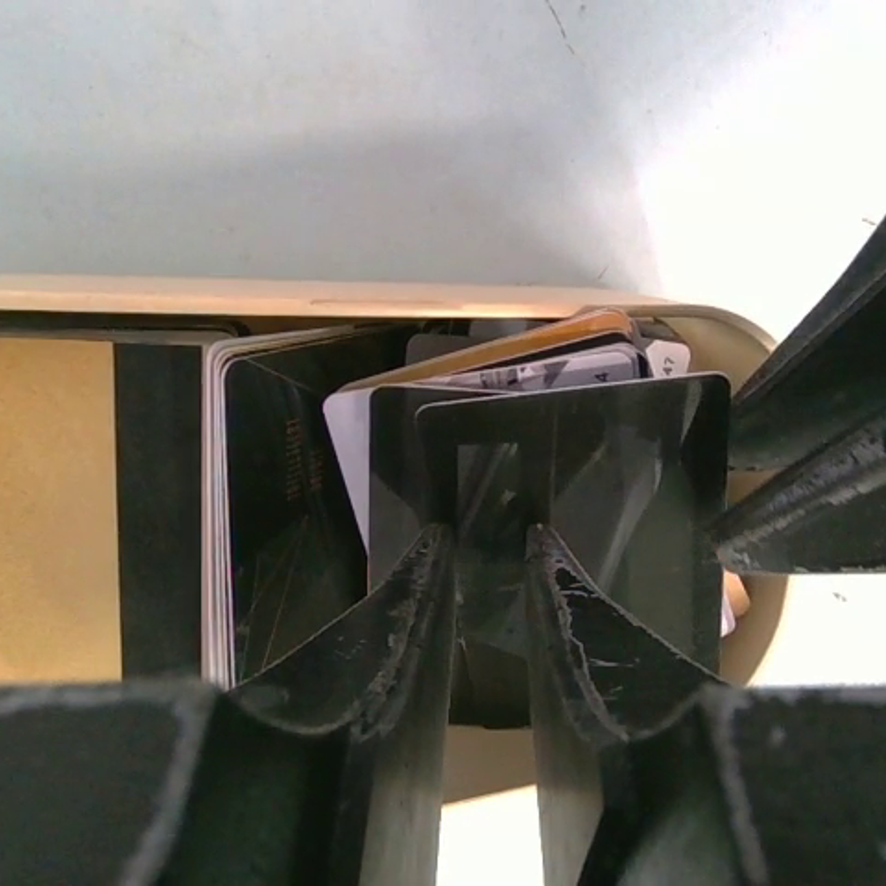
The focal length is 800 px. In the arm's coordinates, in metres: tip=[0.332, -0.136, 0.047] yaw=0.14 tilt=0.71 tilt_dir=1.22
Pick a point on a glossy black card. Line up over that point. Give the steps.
Glossy black card: pixel (299, 562)
Spot straight below the gripper: (488, 540)
Error right in the image: about -0.034 m
Error up in the image: about 0.000 m
Image right, in the arm's axes = (cos(yaw), sin(yaw)) = (cos(0.14), sin(0.14)) = (0.990, 0.140)
Image up, in the arm's axes = (-sin(yaw), cos(yaw)) = (-0.140, 0.990)
Move = error right * image right + error up * image up = -0.034 * (0.990, 0.140) + 0.000 * (-0.140, 0.990) = (-0.034, -0.005) m
Goal = tip + move = (0.332, -0.136) + (-0.034, -0.005) = (0.298, -0.141) m
Length of the move = sqrt((-0.034)^2 + (-0.005)^2) = 0.034 m
Lined up already (within 0.02 m)? 0.034 >= 0.02, so no
